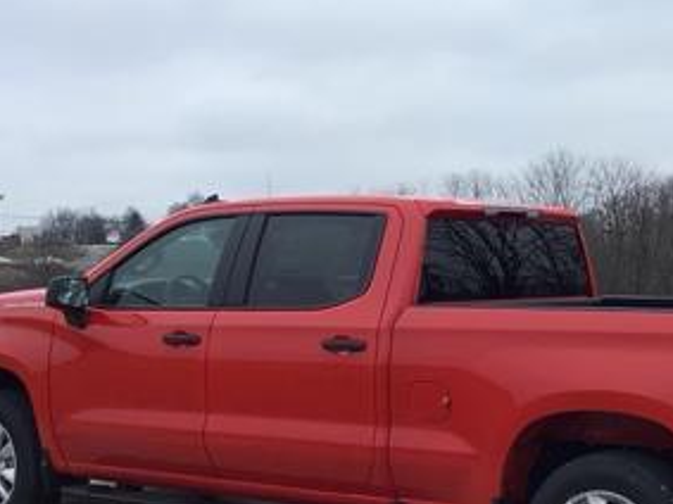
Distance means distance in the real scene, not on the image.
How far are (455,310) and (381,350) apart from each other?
396 mm

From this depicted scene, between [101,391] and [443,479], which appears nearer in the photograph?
[443,479]

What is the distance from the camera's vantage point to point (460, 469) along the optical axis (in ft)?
18.1

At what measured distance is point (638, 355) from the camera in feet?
16.3

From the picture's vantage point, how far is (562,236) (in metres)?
6.98

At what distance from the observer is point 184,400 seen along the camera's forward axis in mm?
6494

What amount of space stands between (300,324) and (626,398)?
1.74 meters

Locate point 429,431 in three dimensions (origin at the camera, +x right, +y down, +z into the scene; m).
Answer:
(0.40, 0.78, 5.61)

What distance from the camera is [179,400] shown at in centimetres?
652

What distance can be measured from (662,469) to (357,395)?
1.46 m

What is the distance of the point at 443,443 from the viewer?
5.56 meters

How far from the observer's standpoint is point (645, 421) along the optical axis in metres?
5.09

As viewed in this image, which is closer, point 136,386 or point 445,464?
point 445,464

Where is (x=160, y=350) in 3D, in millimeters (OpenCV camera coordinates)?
(-870, 495, 6624)

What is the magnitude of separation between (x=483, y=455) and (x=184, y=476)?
5.95 ft

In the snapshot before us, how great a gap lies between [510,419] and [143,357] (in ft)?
7.13

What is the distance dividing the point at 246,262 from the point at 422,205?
98 centimetres

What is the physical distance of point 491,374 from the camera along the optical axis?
212 inches

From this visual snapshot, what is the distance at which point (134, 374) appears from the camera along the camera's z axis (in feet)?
22.0

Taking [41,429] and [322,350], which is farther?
[41,429]

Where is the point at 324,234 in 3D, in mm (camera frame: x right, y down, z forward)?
(-53, -85, 6293)
